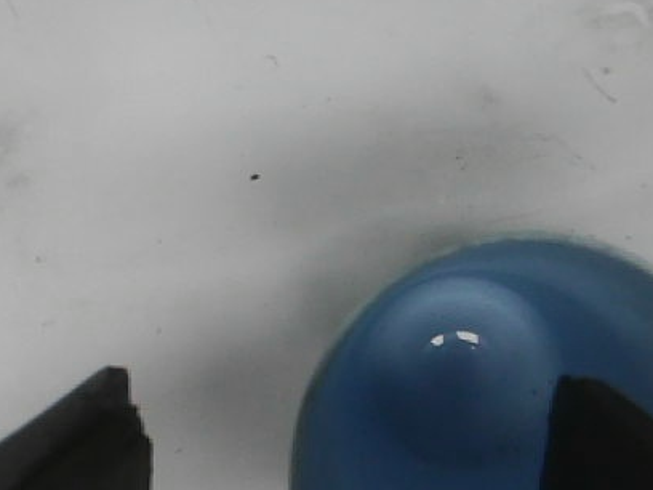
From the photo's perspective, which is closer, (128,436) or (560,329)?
(128,436)

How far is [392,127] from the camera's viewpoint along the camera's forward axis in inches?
8.08

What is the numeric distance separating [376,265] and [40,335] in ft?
0.29

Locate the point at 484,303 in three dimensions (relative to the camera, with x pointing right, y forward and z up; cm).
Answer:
(4.1, 20.3, -1.5)

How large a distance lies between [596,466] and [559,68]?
0.13 metres

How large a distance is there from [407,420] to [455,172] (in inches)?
2.59

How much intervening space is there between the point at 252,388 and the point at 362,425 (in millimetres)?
30

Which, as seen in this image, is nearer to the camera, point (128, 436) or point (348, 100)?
point (128, 436)

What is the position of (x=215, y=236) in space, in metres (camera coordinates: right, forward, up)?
(-0.029, 0.206, 0.002)

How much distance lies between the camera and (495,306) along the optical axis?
20.3 cm

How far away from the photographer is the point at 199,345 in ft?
0.67

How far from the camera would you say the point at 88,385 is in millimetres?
108

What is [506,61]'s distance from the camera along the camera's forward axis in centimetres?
20.5

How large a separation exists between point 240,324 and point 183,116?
0.06 meters

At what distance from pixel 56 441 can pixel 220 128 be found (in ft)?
0.41

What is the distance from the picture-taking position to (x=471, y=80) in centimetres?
20.5

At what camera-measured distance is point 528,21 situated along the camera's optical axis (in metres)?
0.20

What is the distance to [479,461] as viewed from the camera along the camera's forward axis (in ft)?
0.66

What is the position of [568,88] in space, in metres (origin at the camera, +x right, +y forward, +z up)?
(0.063, 0.204, 0.041)

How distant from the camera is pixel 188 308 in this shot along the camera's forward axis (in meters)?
0.21

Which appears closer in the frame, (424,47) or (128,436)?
(128,436)
